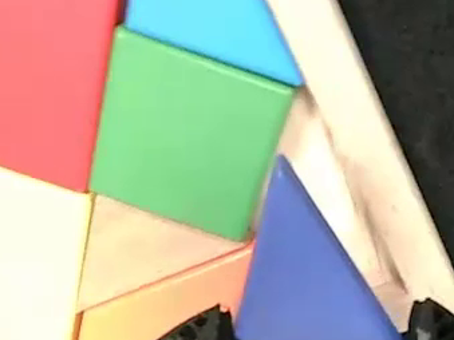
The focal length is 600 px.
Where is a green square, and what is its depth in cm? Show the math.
Pixel: (189, 133)
Edges: (154, 212), (207, 58)
Apparent span = √((207 - 154)² + (212 - 58)²) = 163 px
True span ≈ 3.5 cm
Depth = focal length · true span / apparent span = 600 · 3.5 / 163 = 12.9 cm
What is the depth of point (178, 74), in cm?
11.6
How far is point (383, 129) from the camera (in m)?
0.12
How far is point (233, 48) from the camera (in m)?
0.12
